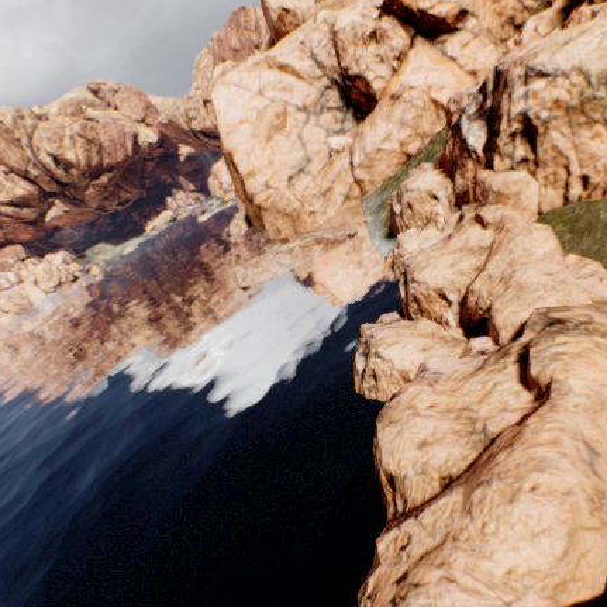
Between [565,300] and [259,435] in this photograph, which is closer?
[565,300]

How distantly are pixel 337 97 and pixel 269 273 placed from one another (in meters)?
30.6

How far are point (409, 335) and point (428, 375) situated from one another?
18.0 feet

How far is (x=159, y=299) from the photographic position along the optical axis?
64.1 metres

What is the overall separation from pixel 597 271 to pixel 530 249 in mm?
2729

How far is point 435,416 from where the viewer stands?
41.9 ft

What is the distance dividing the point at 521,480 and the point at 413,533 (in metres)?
2.62

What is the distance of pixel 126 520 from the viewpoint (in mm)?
23357

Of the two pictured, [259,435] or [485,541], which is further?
[259,435]

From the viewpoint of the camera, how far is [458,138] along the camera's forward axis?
28.6 metres

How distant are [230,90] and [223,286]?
28148 mm

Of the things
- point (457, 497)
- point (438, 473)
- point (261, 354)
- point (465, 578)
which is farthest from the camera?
point (261, 354)

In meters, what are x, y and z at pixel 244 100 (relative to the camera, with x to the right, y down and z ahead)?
(-7.45, -26.46, 63.26)

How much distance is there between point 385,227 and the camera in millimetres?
40993

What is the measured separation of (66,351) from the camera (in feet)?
213

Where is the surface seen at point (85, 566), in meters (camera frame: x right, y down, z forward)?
(-10.39, 12.72, 21.76)

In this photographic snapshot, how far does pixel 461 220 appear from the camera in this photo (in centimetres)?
2635

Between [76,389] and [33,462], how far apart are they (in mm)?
11720

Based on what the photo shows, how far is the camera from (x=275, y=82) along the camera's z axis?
63545 millimetres

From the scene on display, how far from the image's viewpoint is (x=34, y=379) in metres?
60.0

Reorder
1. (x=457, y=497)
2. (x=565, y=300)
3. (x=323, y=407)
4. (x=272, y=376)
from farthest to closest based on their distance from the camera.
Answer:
(x=272, y=376) → (x=323, y=407) → (x=565, y=300) → (x=457, y=497)

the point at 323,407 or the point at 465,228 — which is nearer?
the point at 323,407

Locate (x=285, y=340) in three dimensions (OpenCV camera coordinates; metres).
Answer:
(-1.19, 2.75, 32.36)
